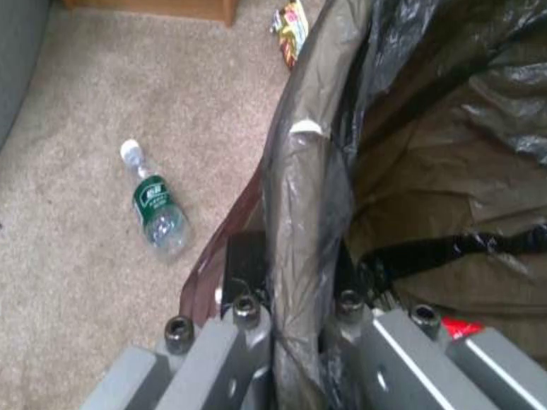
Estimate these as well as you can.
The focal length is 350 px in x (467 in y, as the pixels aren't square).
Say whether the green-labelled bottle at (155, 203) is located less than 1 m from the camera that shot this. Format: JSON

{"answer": true}

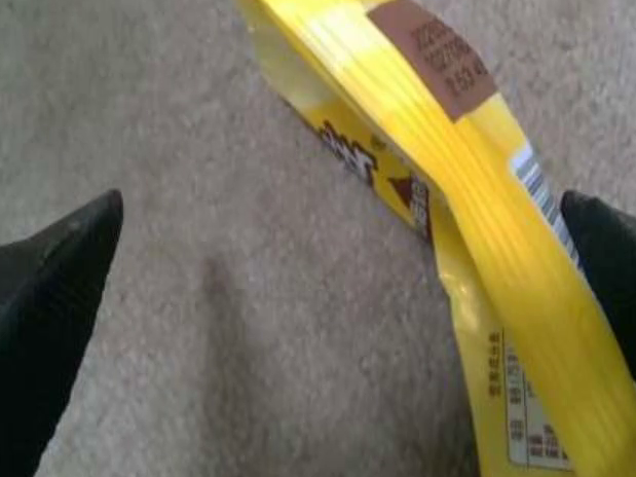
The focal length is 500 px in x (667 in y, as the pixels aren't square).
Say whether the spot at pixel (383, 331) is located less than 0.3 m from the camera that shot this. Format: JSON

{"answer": true}

